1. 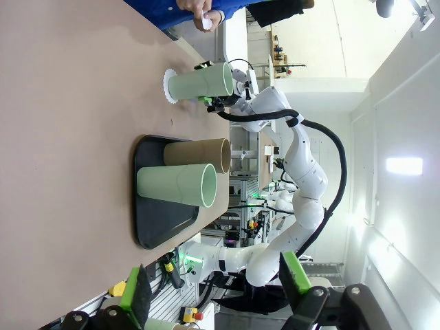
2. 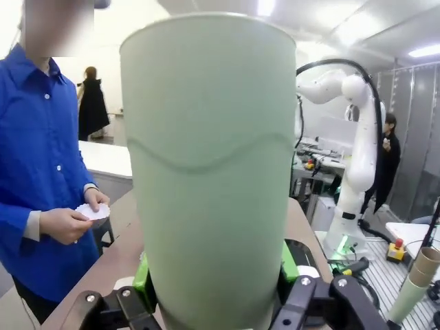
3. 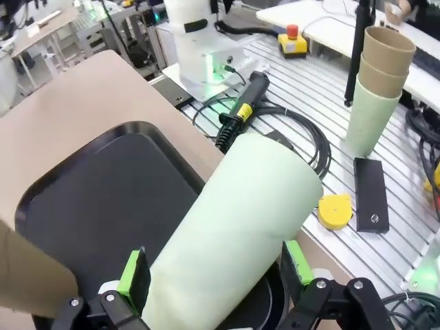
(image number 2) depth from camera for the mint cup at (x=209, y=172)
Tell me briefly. Around 0.07 metres.
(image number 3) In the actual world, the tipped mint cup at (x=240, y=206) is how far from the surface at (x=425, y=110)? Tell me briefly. roughly 0.62 metres
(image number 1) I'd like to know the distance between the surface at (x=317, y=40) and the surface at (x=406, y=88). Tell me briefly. Somewhere around 1.84 metres.
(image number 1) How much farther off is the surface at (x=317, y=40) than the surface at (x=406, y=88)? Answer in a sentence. My estimate is 1.22 metres.
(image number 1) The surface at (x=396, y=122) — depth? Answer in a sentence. The depth is 2.79 metres.
